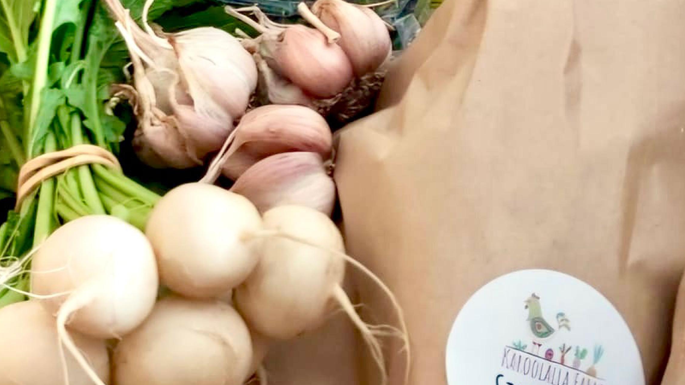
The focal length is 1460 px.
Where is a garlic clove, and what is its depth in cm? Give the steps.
Location: (276, 135)
Endpoints: (227, 150), (325, 121)
Apparent size = sqrt((325 - 227)**2 + (150 - 121)**2) = 102 px
Actual size ~ 4.2 cm
Distance from the camera = focal length * actual size / apparent size = 1460 * 4.2 / 102 = 60.1 cm
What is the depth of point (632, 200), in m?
0.545
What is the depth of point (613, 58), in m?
0.558
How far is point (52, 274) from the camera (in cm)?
53.0
